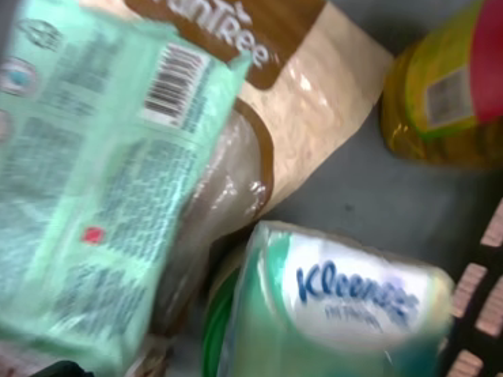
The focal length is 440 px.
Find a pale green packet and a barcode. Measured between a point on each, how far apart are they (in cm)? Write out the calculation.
Pale green packet: pixel (41, 261), depth: about 14.2 cm
Barcode: pixel (167, 98), depth: about 15.3 cm
Gap across the image: about 6.7 cm
Depth gap = 15.3 - 14.2 = 1.1 cm
Straight-line distance = sqrt(gap across the image^2 + depth gap^2) = sqrt(6.7^2 + 1.1^2) = 6.8 cm
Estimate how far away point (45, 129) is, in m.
0.145
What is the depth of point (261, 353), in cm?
10.2
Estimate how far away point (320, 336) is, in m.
0.103
